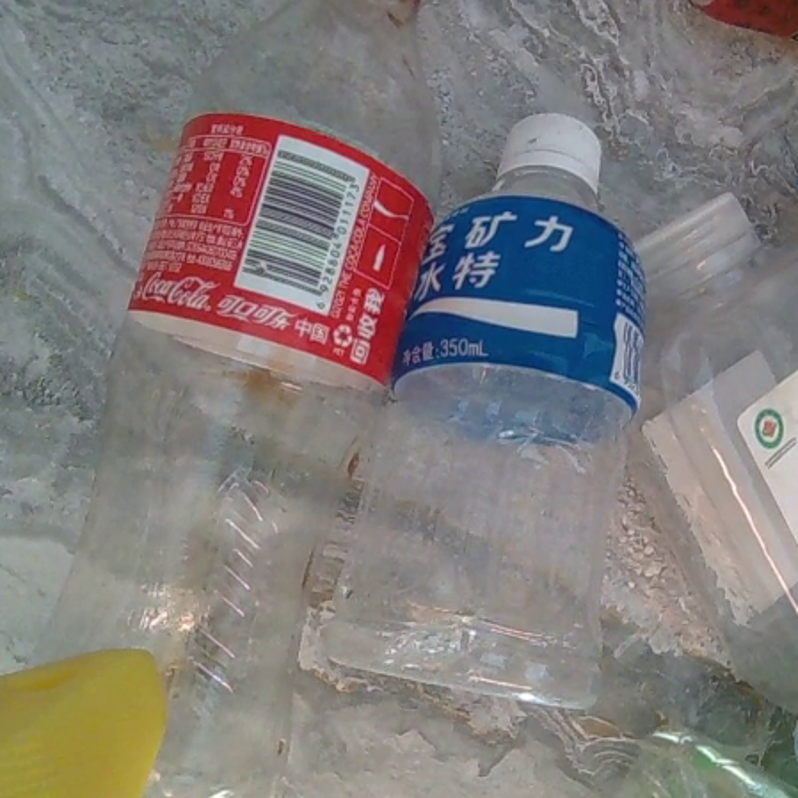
What displacement of the coca-cola bottle at pixel (256, 345), in camera-frame left/right, up/down and forward/back, would make it coincide with the blue-labelled bottle at pixel (470, 585)? Measure in cm. Count right and down and forward as positive. -> [+4.4, +5.1, +0.7]
Find the red label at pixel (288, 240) in the image. Is the blue-labelled bottle at pixel (470, 585) to the right or left of it? -> right
To be placed on the blue-labelled bottle at pixel (470, 585), does the red label have to go down or up in the frame? -> down
